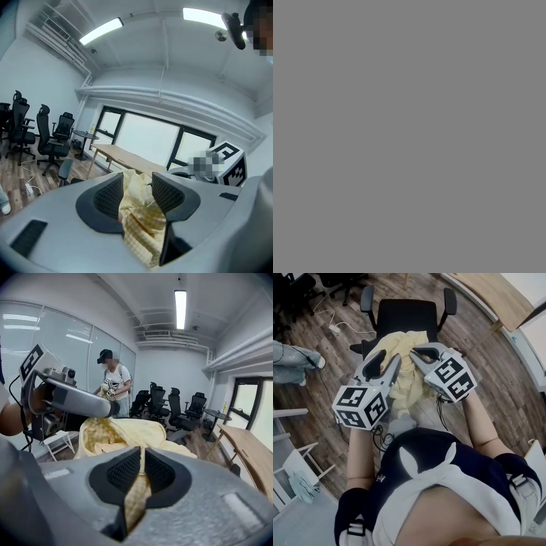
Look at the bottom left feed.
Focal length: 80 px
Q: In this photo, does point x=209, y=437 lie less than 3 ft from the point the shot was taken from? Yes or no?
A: No
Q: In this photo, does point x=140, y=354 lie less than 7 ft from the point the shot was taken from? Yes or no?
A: No
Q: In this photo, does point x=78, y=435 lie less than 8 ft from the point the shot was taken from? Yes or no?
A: Yes
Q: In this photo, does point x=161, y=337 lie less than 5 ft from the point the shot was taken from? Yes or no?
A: No
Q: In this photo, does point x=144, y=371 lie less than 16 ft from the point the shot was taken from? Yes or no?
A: Yes
